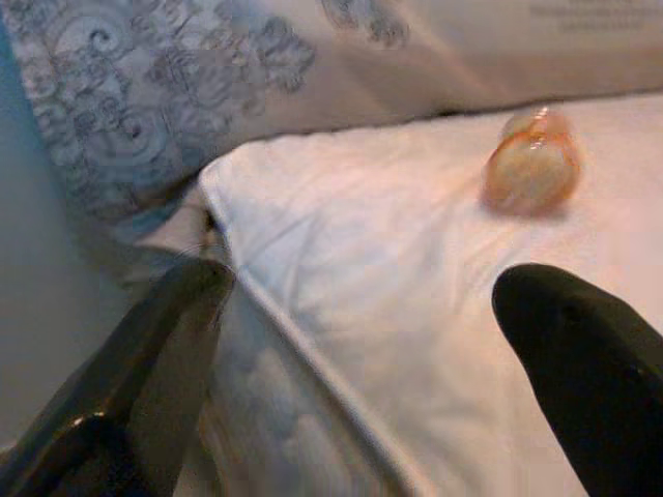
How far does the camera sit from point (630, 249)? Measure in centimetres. approximately 28.1 centimeters
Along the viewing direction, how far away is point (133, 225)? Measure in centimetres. approximately 42.8 centimeters
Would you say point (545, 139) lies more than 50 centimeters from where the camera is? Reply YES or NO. NO
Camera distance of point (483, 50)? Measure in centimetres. approximately 53.6 centimeters
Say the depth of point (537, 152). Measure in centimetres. approximately 27.6 centimeters
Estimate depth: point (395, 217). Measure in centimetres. approximately 31.2 centimeters
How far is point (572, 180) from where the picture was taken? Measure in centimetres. approximately 28.1 centimeters
